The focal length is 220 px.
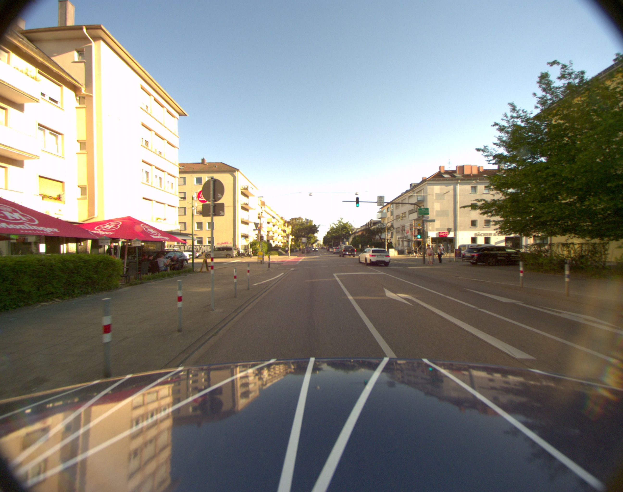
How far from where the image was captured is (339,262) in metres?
21.1

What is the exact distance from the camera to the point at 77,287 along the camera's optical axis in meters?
6.27

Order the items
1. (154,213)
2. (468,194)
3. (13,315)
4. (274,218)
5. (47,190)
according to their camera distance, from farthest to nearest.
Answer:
1. (274,218)
2. (468,194)
3. (154,213)
4. (47,190)
5. (13,315)

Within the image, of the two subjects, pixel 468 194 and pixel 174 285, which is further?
pixel 468 194

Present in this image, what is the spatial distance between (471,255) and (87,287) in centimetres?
2089

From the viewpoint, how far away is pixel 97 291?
698cm

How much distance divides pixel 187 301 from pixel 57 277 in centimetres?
318

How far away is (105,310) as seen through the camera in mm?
5756

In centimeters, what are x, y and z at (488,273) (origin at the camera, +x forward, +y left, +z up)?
(1224, -981, -142)

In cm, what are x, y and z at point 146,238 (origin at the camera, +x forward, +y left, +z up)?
(1017, 772, 44)

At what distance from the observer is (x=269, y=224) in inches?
2668

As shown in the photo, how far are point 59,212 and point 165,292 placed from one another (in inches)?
281

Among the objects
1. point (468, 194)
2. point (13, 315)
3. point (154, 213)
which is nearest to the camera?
point (13, 315)

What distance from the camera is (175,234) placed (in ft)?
60.5

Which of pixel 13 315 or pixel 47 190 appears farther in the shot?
pixel 47 190

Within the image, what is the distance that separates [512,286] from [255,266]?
1781 centimetres

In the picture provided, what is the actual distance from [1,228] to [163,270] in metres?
5.75

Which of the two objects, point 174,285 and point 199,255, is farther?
point 199,255

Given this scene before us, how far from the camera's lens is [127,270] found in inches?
358

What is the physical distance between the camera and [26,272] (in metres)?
5.12

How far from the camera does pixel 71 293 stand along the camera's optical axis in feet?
20.3

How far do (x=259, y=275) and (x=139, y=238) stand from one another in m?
5.95

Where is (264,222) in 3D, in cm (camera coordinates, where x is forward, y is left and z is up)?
(5587, 1233, 667)
